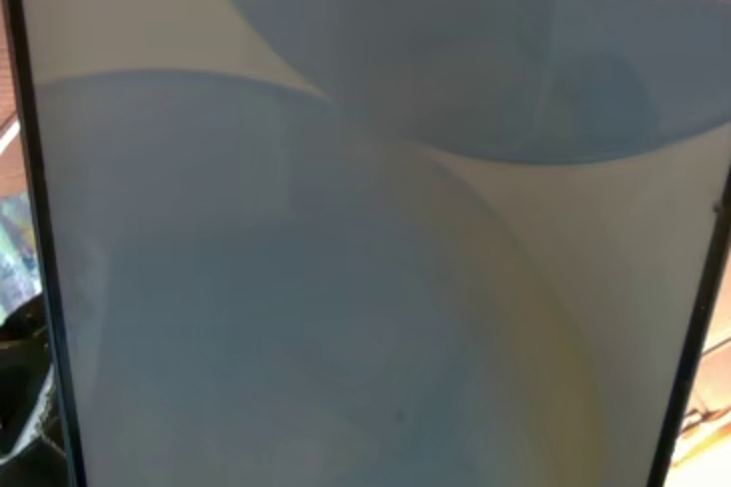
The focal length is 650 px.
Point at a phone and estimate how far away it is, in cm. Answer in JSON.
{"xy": [389, 159], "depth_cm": 7.0}
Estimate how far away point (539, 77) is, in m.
0.066
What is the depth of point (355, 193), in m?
0.072
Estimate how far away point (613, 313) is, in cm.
7.5
